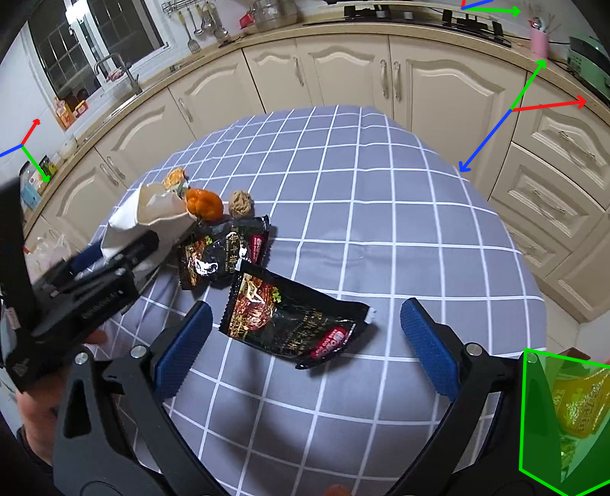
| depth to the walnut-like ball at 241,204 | 20 cm |
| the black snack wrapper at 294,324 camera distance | 12 cm |
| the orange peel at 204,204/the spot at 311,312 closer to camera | the spot at 311,312 |
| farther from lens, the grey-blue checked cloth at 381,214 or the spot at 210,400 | the grey-blue checked cloth at 381,214 |
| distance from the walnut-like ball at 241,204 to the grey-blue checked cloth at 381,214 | 12 cm |
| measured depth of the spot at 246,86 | 105 cm |
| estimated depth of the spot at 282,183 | 22 cm |
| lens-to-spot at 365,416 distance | 10 cm |
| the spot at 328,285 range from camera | 15 cm |
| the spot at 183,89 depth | 83 cm |
